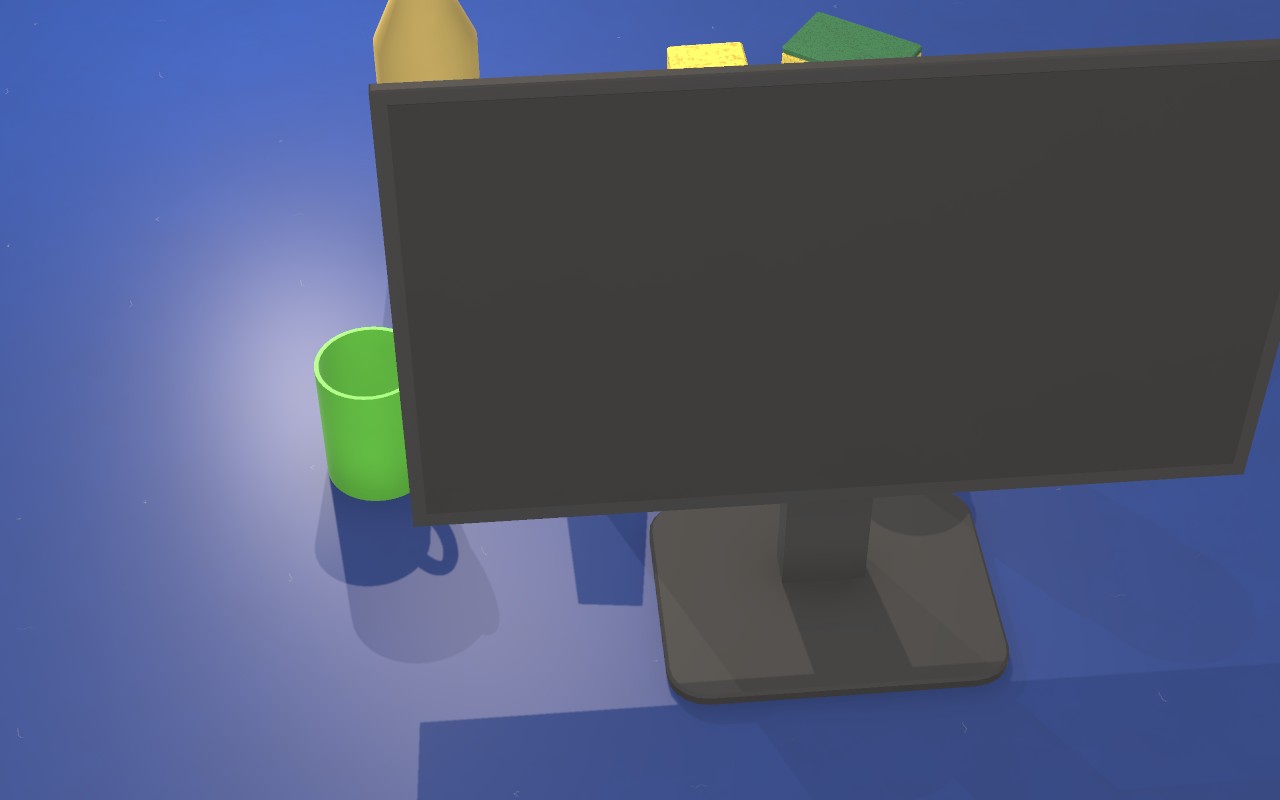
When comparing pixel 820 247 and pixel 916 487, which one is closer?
pixel 820 247

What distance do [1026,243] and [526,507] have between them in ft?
1.136

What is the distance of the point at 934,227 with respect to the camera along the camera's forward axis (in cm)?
120.1

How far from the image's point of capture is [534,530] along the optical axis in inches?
57.38

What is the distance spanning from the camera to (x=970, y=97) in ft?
3.748

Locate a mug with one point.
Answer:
(362, 422)

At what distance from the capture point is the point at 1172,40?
1893mm

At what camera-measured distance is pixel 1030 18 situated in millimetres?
1919

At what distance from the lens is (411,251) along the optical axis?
1.180 meters

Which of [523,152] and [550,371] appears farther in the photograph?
[550,371]

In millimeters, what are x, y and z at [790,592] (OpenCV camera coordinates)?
(98, 126, 1403)

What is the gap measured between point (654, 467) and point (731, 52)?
1.999 ft

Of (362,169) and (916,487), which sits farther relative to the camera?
(362,169)

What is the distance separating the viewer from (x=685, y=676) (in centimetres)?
135.1

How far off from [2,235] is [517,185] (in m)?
0.691

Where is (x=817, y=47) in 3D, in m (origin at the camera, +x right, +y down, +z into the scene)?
(0.151, -0.299, 1.818)

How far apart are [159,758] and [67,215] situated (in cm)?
56.2

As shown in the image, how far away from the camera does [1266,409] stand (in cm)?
154.6
